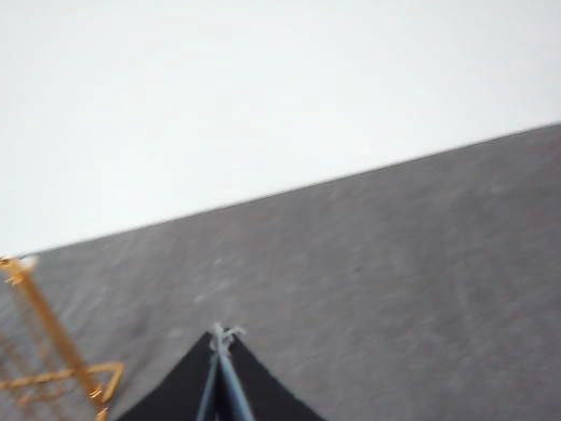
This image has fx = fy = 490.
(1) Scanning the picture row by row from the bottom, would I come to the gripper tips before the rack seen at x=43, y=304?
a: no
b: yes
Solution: b: yes
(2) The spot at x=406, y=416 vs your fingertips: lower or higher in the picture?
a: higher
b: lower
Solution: b: lower
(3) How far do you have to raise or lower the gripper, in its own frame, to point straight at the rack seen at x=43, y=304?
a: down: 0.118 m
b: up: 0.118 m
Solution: a: down: 0.118 m
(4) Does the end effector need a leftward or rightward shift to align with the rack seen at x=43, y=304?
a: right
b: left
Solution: b: left
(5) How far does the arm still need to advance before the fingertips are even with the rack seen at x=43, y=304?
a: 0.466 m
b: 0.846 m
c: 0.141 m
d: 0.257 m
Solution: d: 0.257 m
